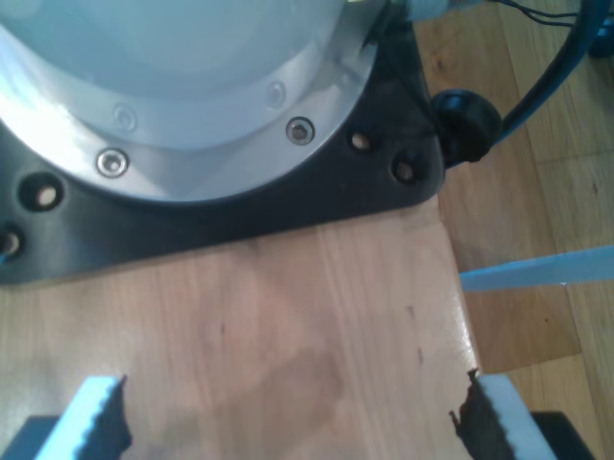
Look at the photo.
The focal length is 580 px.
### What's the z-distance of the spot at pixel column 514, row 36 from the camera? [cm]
115.4

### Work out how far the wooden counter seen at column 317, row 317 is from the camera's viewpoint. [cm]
18.4

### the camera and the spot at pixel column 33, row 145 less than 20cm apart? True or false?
True.

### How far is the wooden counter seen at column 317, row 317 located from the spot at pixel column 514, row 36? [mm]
1128

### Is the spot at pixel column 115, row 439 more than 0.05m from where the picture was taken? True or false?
True.

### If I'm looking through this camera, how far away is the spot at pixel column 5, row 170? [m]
0.171

